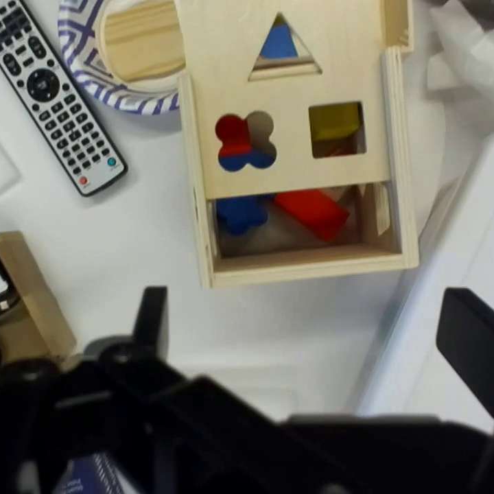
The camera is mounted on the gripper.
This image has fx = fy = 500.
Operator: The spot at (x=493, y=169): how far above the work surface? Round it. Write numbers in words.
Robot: eleven centimetres
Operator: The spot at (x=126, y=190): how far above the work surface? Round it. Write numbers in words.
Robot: zero centimetres
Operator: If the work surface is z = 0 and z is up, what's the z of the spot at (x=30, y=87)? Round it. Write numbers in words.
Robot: two centimetres
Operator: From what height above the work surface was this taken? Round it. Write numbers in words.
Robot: forty-six centimetres
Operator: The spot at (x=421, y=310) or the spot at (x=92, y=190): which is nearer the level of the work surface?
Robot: the spot at (x=92, y=190)
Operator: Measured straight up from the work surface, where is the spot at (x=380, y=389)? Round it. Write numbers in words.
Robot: eleven centimetres
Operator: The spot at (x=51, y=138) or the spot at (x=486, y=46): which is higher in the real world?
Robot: the spot at (x=486, y=46)
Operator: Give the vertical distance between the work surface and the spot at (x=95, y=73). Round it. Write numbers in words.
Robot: three centimetres
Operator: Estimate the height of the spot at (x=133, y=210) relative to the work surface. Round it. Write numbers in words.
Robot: zero centimetres
